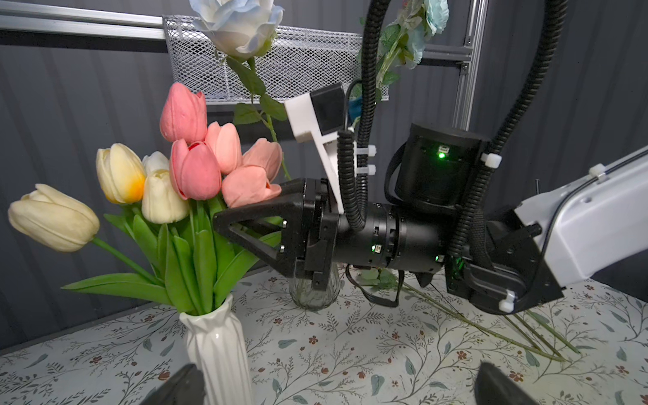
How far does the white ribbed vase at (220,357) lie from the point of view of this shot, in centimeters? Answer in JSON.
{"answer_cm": 28.3}
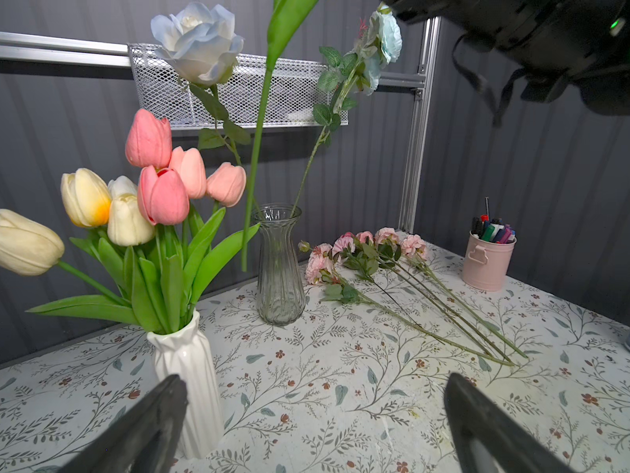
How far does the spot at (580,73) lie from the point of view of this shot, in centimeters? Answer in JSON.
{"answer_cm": 18.1}
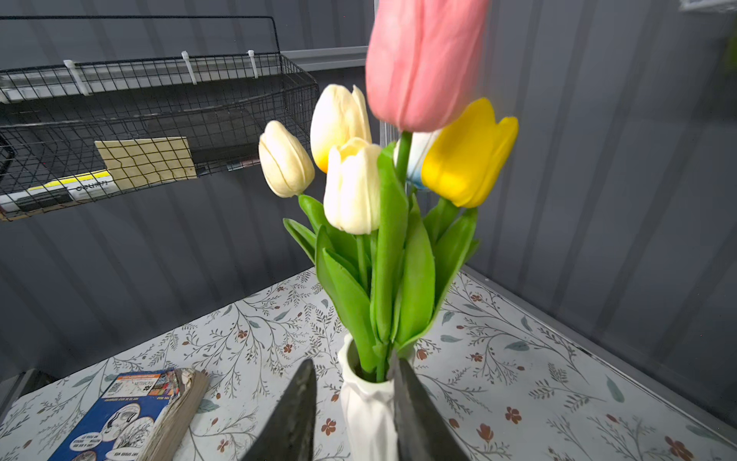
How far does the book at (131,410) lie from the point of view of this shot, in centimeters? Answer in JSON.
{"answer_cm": 31.2}
